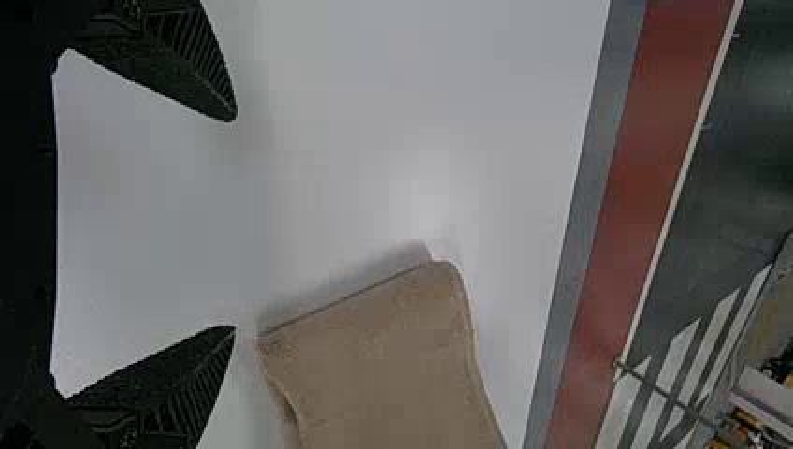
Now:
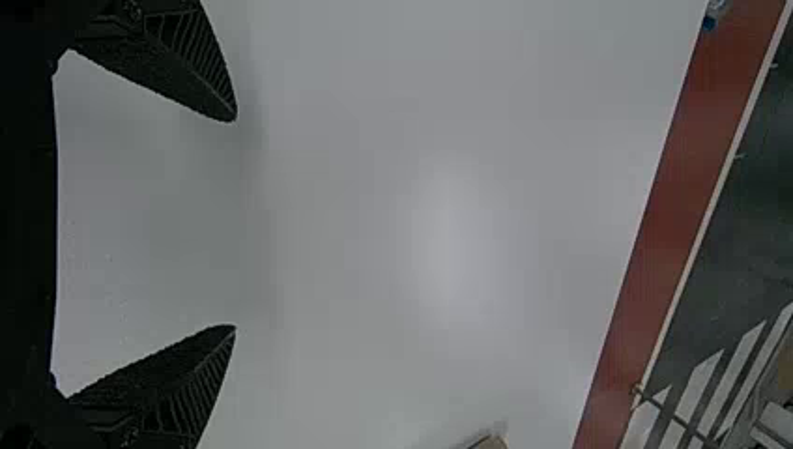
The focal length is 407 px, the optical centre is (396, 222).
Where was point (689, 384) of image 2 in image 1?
[668, 354]
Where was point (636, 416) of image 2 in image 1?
[619, 388]
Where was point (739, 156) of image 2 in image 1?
[706, 127]
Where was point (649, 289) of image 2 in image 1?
[625, 261]
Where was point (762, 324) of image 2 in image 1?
[736, 291]
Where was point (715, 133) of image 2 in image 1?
[682, 103]
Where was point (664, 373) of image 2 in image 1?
[644, 342]
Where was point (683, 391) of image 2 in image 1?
[663, 362]
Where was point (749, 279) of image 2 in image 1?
[722, 247]
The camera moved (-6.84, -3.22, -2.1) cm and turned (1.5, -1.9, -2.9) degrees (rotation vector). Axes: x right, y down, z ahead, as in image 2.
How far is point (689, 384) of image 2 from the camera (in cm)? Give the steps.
Match in image 1: (668, 354)
Lens distortion: small
With the camera's turn undone = (668, 354) rotated by (-1.5, 1.9, 2.9) degrees = (683, 384)
Disparity in x = 683 − 689 = -6 px, too small to triangulate
Estimated depth ≈ 367.5 cm
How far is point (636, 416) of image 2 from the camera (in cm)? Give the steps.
Match in image 1: (619, 388)
Lens distortion: small
With the camera's turn undone = (619, 388) rotated by (-1.5, 1.9, 2.9) degrees = (630, 416)
Disparity in x = 630 − 636 = -6 px, too small to triangulate
Estimated depth ≈ 328.5 cm
